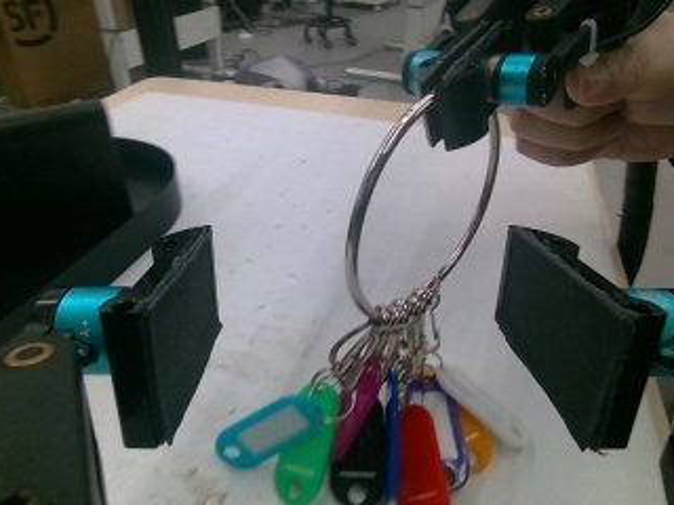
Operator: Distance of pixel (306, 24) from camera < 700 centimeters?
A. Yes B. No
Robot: A.
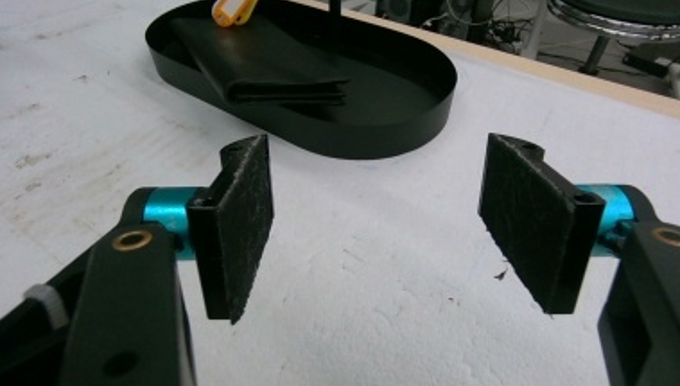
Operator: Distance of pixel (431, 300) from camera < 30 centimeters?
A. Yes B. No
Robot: A.
